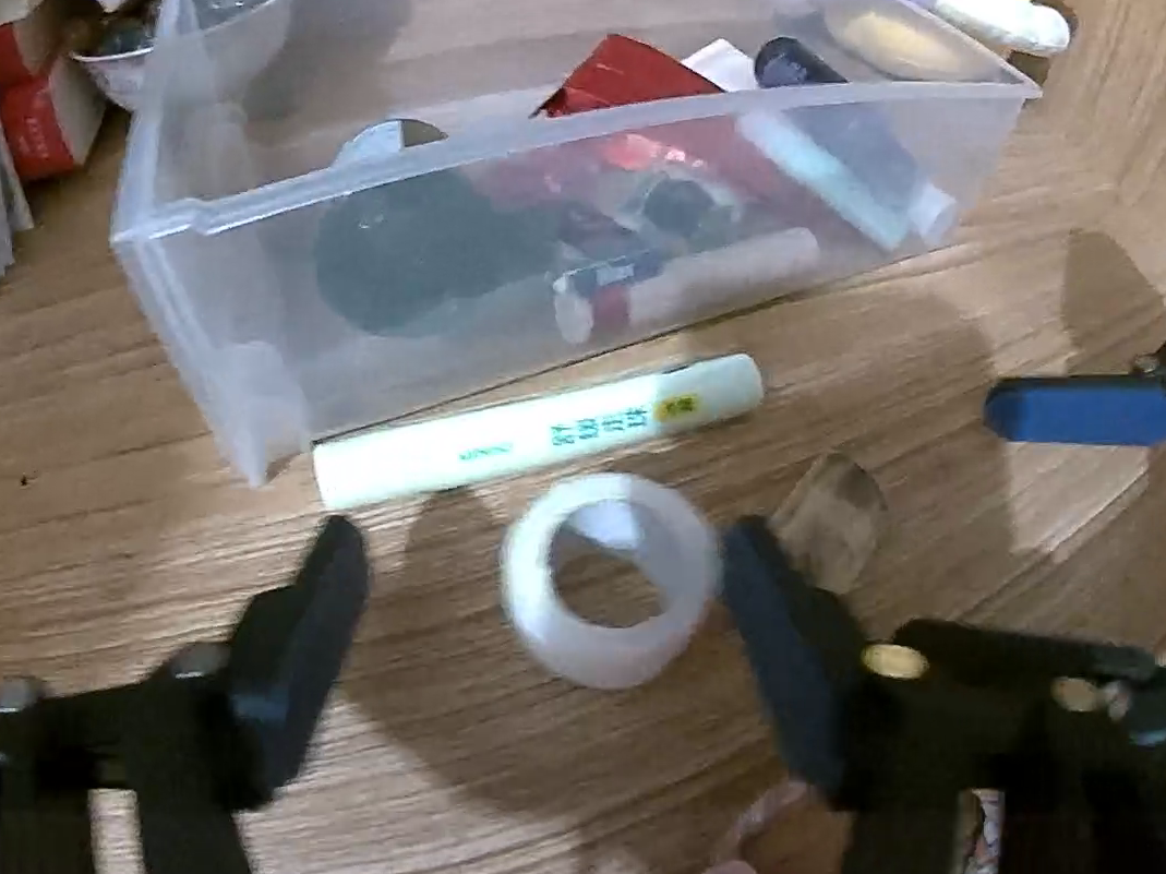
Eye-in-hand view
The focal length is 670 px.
How wide is the pale tube at pixel (449,452) from the gripper's point of view? Tell me briefly.
Answer: roughly 1.5 centimeters
Give the depth of the pale tube at pixel (449,452) relative to the camera. Tell me briefly.
Answer: About 14.2 centimeters.
